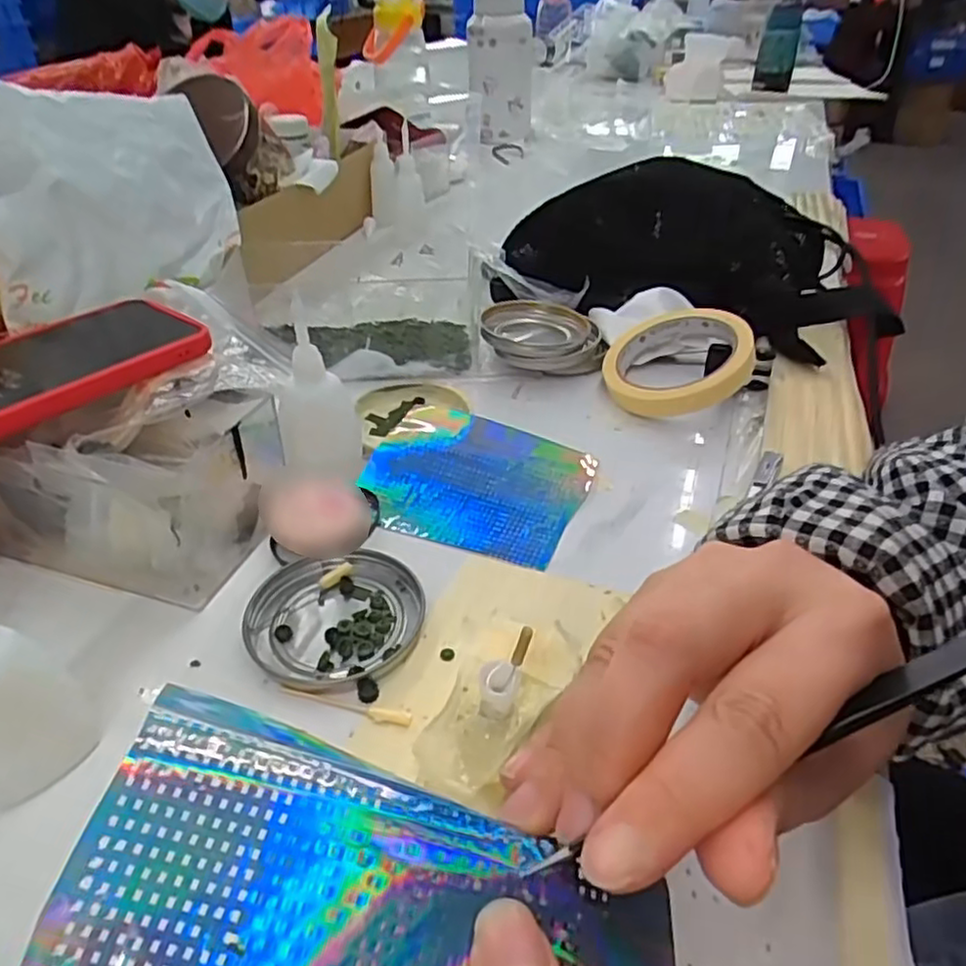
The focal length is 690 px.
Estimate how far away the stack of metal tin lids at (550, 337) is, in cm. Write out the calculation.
Edges: (480, 327), (605, 349)
True size: about 9.3 cm
Size in pixels = sqrt((605 - 480)^2 + (349 - 327)^2) = 127 px
Depth = focal length * true size / size in pixels = 690 * 9.3 / 127 = 50.5 cm
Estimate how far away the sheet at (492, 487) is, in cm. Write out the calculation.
Edges: (368, 455), (576, 512)
True size: about 12.5 cm
Size in pixels = sqrt((576 - 368)^2 + (512 - 455)^2) = 216 px
Depth = focal length * true size / size in pixels = 690 * 12.5 / 216 = 39.9 cm
